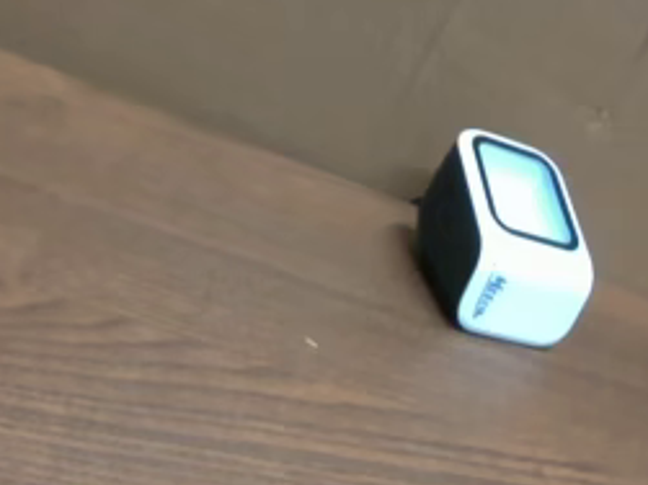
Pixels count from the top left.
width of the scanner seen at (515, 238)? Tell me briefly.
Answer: Looks like 4.7 inches.
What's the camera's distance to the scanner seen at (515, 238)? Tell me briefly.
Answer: Approximately 20.3 inches.
